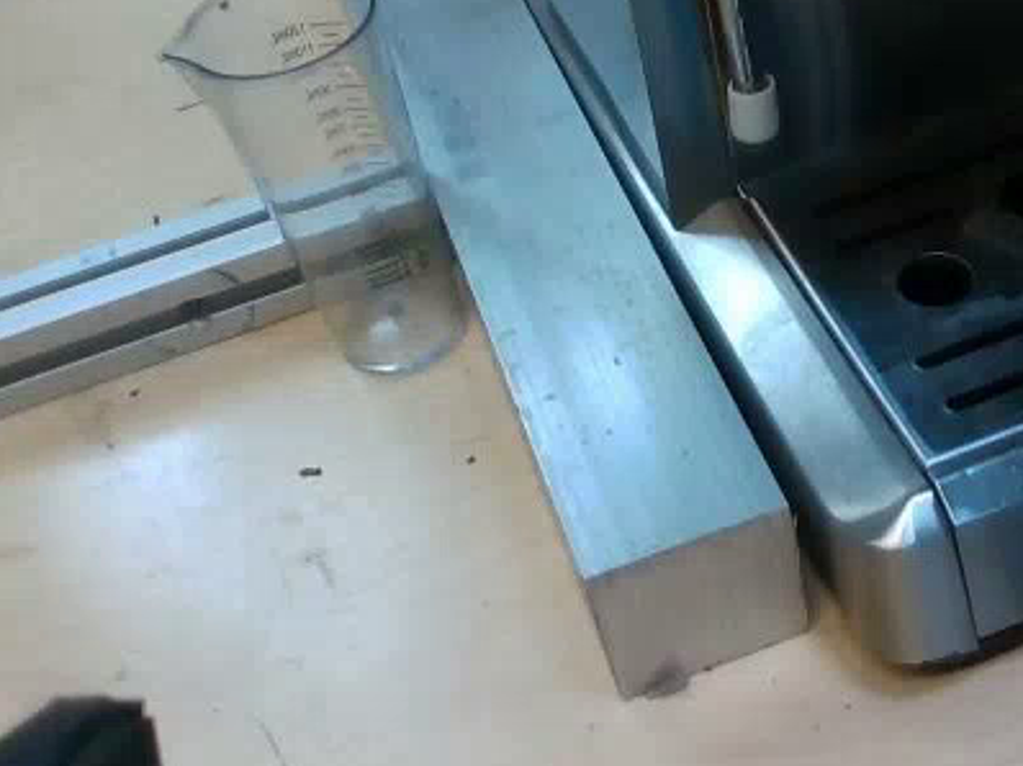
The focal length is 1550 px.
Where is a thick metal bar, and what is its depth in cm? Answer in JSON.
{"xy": [669, 505], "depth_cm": 36.2}
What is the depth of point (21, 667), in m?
0.43
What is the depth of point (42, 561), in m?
0.45
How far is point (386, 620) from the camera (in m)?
0.42
